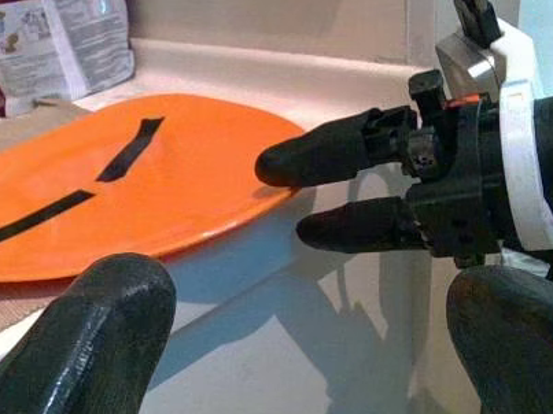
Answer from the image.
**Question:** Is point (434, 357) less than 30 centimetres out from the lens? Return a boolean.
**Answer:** false

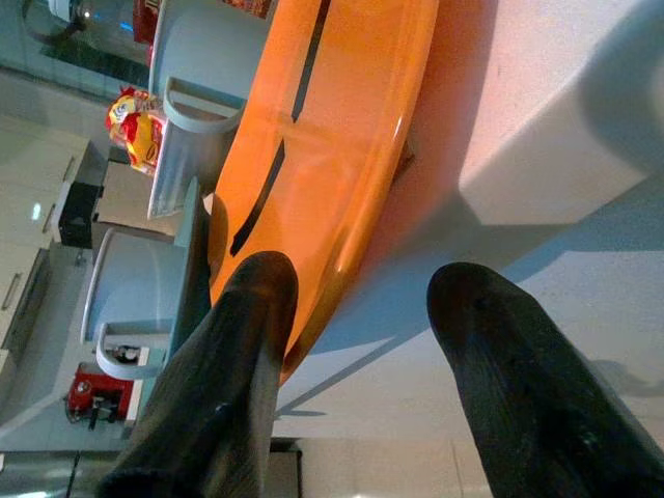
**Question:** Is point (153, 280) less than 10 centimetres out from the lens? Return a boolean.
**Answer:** false

